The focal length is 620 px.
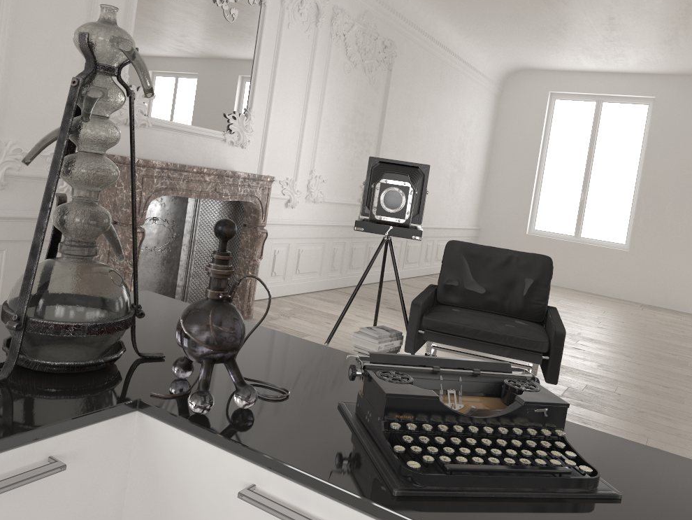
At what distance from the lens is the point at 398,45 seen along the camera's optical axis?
7.69 meters

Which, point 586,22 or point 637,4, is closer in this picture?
point 637,4

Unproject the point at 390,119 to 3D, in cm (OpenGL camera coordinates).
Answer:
(57, 182, -788)

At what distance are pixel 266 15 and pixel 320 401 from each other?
496 centimetres

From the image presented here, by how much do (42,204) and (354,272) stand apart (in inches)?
268

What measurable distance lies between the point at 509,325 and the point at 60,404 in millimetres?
3378

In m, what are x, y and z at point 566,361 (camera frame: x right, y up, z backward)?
(1.95, -0.89, -5.57)

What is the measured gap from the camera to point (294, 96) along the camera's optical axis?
19.9ft

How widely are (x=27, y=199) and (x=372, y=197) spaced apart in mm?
2341

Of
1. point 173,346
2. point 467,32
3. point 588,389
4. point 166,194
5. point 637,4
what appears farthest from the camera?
point 467,32

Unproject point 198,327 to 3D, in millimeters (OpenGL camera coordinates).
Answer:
(-242, -110, -1029)

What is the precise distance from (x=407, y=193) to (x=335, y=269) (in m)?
2.90

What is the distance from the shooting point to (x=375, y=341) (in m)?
3.94

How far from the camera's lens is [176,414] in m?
1.00

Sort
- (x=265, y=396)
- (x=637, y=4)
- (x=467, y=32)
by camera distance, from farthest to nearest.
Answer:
1. (x=467, y=32)
2. (x=637, y=4)
3. (x=265, y=396)

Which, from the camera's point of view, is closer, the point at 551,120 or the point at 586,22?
the point at 586,22

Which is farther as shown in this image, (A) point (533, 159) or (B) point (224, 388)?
(A) point (533, 159)

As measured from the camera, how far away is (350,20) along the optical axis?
6.58 metres

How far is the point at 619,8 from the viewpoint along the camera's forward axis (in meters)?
7.19

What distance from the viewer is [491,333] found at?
3.92 m

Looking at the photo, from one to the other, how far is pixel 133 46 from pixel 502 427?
3.00 feet

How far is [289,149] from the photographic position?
6.14 m

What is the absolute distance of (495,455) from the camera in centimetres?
96
